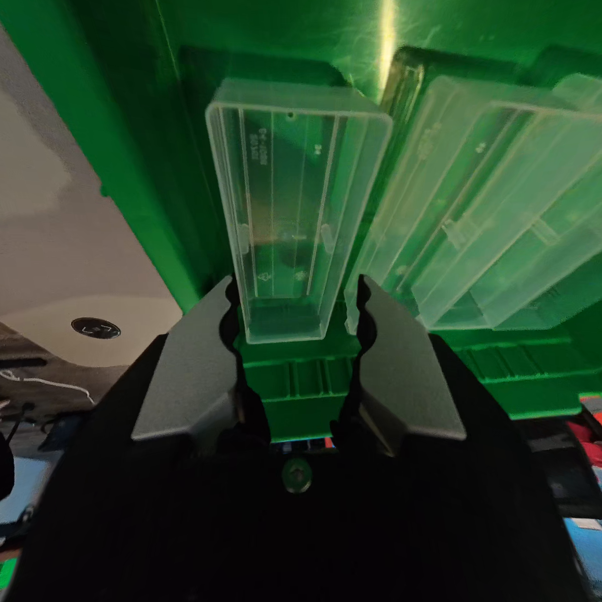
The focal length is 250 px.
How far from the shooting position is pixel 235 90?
0.267 ft

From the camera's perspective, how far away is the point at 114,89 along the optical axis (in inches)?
2.50

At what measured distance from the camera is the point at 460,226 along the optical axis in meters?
0.15

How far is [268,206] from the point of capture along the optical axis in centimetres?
13.0

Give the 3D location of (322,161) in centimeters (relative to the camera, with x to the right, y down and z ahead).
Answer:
(1.0, -6.4, 11.6)

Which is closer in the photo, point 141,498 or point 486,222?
point 141,498

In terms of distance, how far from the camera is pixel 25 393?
1.79m

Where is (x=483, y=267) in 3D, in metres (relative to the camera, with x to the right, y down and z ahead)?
(0.100, -0.018, 0.139)

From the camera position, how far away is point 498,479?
52 mm

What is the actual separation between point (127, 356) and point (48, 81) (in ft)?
0.87

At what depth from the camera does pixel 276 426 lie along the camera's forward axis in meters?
0.17

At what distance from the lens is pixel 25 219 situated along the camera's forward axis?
0.448 feet

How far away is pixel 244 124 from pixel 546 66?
0.12 metres

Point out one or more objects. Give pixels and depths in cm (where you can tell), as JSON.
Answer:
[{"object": "green bin", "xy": [293, 39], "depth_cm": 9.0}, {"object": "clear plastic drawer", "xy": [293, 208]}]

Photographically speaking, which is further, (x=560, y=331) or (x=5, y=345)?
(x=5, y=345)

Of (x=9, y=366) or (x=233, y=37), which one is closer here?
(x=233, y=37)

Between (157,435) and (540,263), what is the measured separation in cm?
22.0

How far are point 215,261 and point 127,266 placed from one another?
0.07 meters
